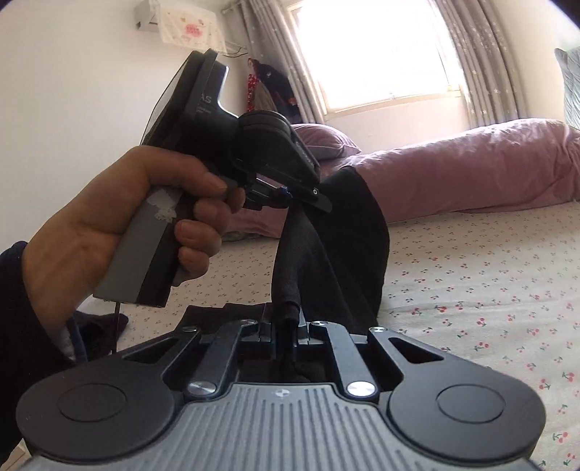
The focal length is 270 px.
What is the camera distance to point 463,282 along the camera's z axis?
356mm

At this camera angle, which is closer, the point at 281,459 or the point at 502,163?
the point at 281,459

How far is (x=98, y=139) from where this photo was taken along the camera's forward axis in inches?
42.82

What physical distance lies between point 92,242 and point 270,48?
276.1 centimetres

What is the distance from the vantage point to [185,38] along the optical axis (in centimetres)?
150.9

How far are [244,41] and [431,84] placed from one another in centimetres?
186.4

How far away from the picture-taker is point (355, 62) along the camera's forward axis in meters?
1.90

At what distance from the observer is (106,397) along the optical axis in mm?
45

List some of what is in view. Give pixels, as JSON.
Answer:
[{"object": "black pants", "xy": [348, 246]}]

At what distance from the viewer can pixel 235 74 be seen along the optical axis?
221.3 centimetres

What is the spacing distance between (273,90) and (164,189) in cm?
243.5

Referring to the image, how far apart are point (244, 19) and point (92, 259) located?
3.04m

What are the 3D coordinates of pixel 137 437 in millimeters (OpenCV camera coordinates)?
(-28, 37, 37)

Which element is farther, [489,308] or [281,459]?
[489,308]

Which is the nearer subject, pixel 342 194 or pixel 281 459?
pixel 281 459

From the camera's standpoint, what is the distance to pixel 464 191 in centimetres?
51.9

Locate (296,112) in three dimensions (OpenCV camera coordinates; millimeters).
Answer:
(141, -1216, 2209)

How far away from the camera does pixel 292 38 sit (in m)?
1.96
